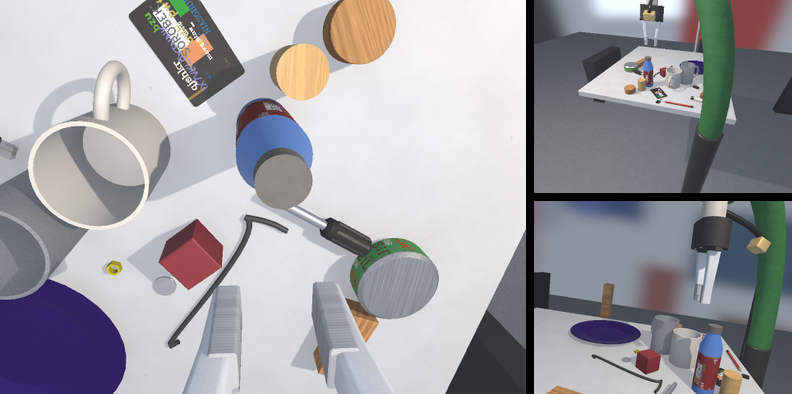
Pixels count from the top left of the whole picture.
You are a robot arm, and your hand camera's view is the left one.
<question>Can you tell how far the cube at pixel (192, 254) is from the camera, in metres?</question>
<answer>0.311 m</answer>
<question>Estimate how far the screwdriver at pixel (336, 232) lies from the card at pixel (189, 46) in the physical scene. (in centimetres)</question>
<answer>21.2 cm</answer>
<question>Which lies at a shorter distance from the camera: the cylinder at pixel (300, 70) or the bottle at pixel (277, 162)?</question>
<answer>the bottle</answer>
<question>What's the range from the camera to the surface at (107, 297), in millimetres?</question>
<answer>371 mm</answer>
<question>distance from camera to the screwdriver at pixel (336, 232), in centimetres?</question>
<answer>33.4 cm</answer>
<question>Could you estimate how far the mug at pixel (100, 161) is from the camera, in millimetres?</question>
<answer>309 mm</answer>
